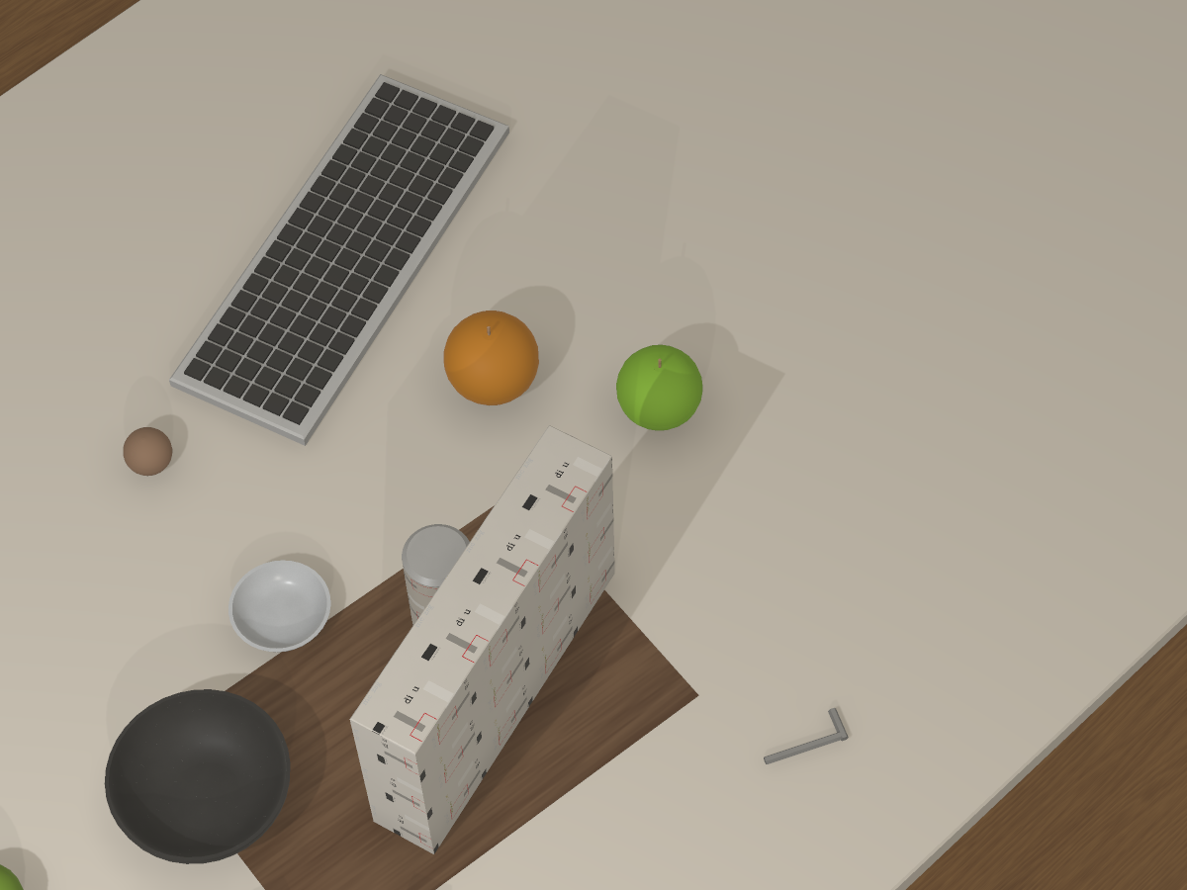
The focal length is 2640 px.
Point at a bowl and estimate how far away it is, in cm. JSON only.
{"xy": [279, 605], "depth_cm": 209.3}
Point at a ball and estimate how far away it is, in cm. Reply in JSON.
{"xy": [147, 451], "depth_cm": 213.0}
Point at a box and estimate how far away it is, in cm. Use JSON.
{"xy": [488, 640], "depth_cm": 187.0}
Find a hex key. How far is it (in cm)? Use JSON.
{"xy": [812, 744], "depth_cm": 202.3}
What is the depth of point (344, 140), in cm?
230.9
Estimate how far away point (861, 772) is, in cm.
201.7
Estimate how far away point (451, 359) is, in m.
2.147
